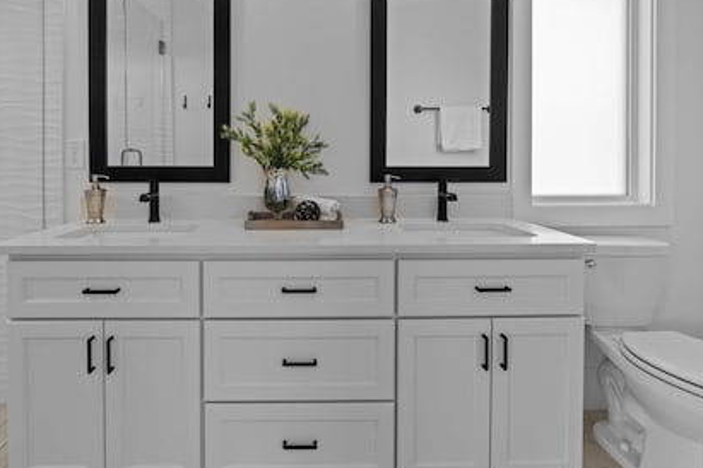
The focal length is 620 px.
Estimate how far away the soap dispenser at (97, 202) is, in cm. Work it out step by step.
Edge pixels: (95, 175), (95, 224)
True size ≈ 18.2 cm
Size in pixels = 224 − 175 = 49 px
Depth = focal length × true size ÷ size in pixels = 620 × 18.2 ÷ 49 = 230.3 cm
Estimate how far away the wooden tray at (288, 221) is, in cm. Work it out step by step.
Edge pixels: (245, 220), (343, 220)
True size ≈ 35.4 cm
Size in pixels = 343 − 245 = 98 px
Depth = focal length × true size ÷ size in pixels = 620 × 35.4 ÷ 98 = 224.0 cm
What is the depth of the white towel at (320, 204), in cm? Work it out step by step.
Edge pixels: (294, 208), (340, 209)
True size ≈ 16.9 cm
Size in pixels = √((340 − 294)² + (209 − 208)²) = 46 px
Depth = focal length × true size ÷ size in pixels = 620 × 16.9 ÷ 46 = 227.8 cm
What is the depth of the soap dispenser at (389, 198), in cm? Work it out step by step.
Edge pixels: (388, 174), (388, 223)
True size ≈ 18.6 cm
Size in pixels = 223 − 174 = 49 px
Depth = focal length × true size ÷ size in pixels = 620 × 18.6 ÷ 49 = 235.3 cm
